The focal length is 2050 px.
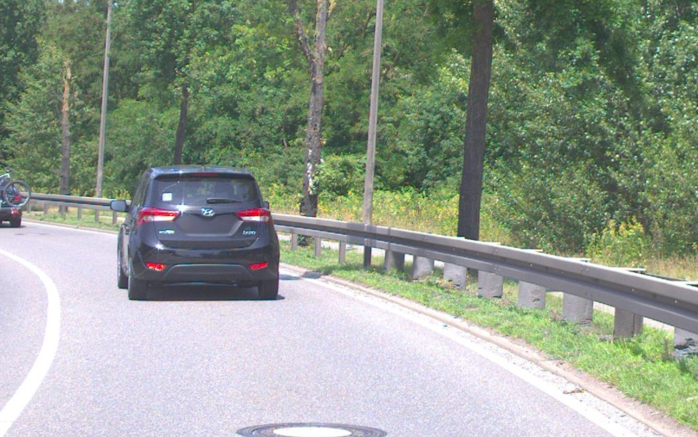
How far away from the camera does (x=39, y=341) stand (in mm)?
17962

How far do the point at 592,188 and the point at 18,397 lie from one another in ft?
78.9

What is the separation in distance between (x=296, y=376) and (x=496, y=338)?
3635mm

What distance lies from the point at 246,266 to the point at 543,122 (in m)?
16.8

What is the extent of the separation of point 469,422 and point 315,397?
1.63 m

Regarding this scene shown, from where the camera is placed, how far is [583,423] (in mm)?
12287

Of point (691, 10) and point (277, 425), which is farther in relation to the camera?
point (691, 10)

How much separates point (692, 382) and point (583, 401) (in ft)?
2.38

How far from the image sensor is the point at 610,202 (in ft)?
122

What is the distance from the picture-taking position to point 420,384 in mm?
14546

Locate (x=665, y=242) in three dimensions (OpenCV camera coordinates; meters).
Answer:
(5.43, 0.41, 35.18)

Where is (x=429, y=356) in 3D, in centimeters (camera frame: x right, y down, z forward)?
(65, 112, 1669)

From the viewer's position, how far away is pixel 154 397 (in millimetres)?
13699

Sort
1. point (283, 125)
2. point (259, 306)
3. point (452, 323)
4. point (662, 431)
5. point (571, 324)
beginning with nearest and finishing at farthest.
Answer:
1. point (662, 431)
2. point (571, 324)
3. point (452, 323)
4. point (259, 306)
5. point (283, 125)

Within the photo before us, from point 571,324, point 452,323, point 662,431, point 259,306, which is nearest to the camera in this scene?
point 662,431

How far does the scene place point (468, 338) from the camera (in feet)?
59.9

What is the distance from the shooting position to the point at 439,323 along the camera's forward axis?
2019cm

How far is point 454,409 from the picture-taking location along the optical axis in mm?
13063

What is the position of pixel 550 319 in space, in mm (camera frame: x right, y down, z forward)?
(1836, 909, 18695)

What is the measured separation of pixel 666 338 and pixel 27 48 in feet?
193

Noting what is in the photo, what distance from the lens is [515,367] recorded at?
15.8 m

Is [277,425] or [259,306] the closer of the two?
[277,425]

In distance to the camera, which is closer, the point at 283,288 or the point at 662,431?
the point at 662,431
